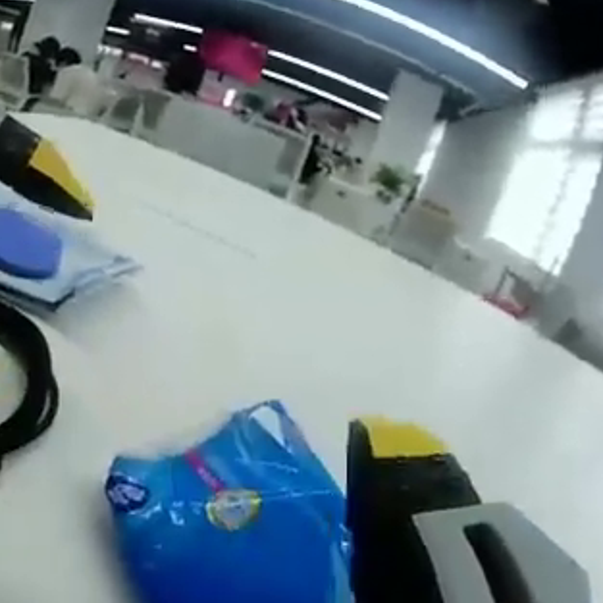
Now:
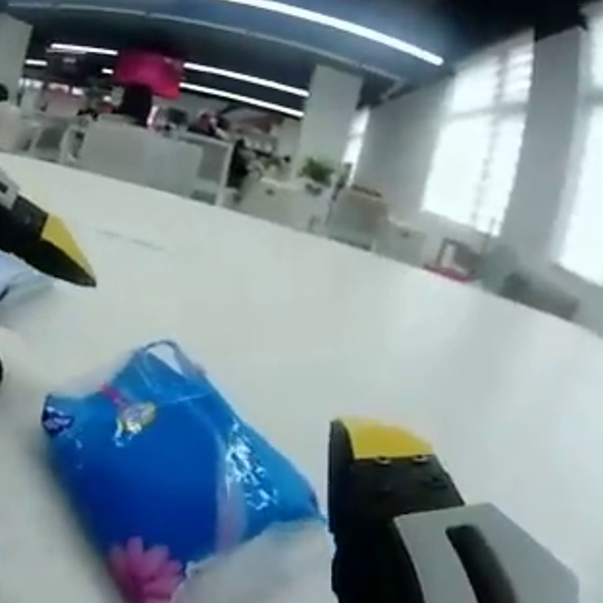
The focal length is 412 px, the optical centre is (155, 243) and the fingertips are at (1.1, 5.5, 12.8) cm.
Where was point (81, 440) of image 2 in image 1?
[158, 523]
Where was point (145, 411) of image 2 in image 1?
[245, 502]
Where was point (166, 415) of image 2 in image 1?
[272, 510]
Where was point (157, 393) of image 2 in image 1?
[259, 476]
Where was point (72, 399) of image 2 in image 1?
[145, 462]
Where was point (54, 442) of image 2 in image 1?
[124, 521]
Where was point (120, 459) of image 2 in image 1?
[205, 553]
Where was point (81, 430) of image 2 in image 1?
[158, 510]
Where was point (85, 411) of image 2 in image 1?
[161, 480]
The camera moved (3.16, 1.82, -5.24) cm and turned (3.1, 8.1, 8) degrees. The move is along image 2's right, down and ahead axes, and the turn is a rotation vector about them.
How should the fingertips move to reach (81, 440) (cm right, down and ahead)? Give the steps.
Match in image 1: (158, 523)
Lens distortion: too large to triangulate
Estimated depth ≈ 16.8 cm
Right of the camera ≈ -3.3 cm
Down from the camera ≈ 8.9 cm
From the fingertips = (right, down, depth) - fingertips = (-3.3, 8.9, 16.8) - (1.1, 5.5, 12.8) = (-4.4, 3.4, 4.0) cm
Between the fingers? no
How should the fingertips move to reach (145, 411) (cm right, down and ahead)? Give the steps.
Match in image 1: (245, 502)
Lens distortion: too large to triangulate
Estimated depth ≈ 17.4 cm
Right of the camera ≈ -0.5 cm
Down from the camera ≈ 7.5 cm
From the fingertips = (right, down, depth) - fingertips = (-0.5, 7.5, 17.4) - (1.1, 5.5, 12.8) = (-1.6, 2.0, 4.6) cm
Between the fingers? no
